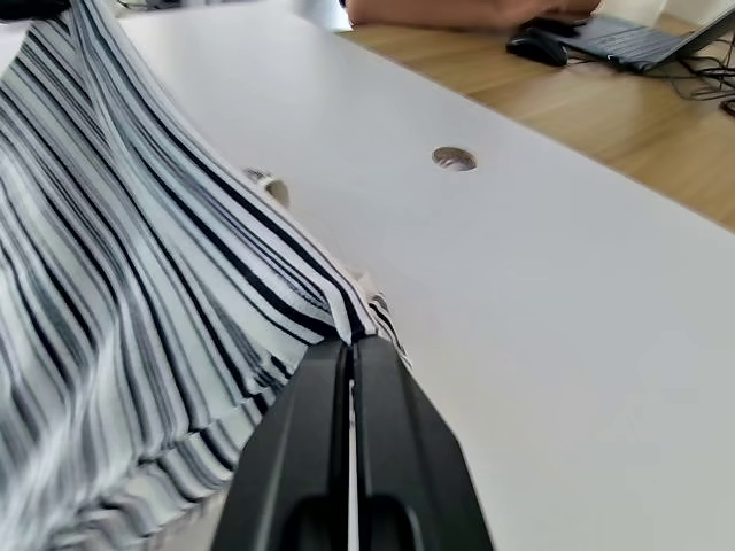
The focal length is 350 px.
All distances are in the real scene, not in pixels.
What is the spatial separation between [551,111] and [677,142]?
0.487 feet

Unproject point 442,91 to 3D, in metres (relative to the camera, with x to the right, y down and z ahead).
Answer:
(0.100, -0.270, 0.448)

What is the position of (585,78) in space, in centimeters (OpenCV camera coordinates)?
(33.5, -33.8, 52.7)

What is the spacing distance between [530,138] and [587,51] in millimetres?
379

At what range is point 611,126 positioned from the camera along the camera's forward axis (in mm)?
431

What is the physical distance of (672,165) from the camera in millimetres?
381

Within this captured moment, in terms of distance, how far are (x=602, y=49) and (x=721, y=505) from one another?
724 millimetres

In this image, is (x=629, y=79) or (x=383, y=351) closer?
(x=383, y=351)

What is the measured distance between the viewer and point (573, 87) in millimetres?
503

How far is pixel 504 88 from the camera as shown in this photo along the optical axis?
1.619ft

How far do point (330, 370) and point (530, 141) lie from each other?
15.94 inches

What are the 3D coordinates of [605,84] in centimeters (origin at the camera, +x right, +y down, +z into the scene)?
(35.9, -32.3, 51.6)

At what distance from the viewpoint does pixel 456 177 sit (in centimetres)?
33.6

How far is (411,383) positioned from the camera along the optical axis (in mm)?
73

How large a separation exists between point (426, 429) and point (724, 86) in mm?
830

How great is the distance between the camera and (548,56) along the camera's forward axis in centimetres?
56.0

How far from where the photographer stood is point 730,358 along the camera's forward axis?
0.223m

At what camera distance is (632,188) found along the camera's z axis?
333mm

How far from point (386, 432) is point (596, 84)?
66.3 cm
